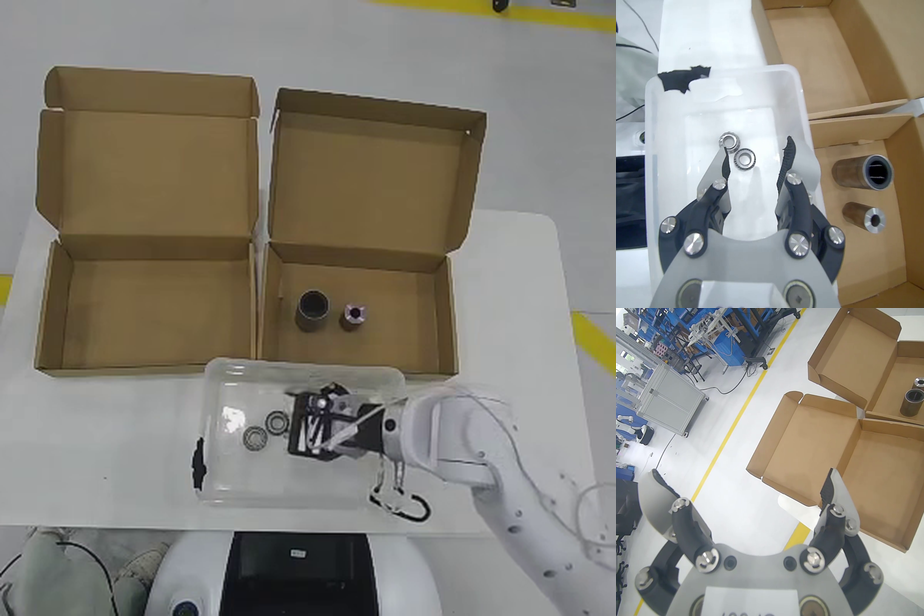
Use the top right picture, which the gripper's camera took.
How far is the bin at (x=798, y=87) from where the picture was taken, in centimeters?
The bin at (x=798, y=87) sits about 17.9 centimeters away.
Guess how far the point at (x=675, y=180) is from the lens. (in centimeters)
The depth is 22.4 centimeters.
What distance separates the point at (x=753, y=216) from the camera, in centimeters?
Looks like 23.9 centimeters.
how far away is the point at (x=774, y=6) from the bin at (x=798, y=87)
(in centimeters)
About 28.6 centimeters, straight-line.
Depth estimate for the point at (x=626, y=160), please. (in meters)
Approximately 0.425 meters.
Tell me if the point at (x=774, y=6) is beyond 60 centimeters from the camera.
no
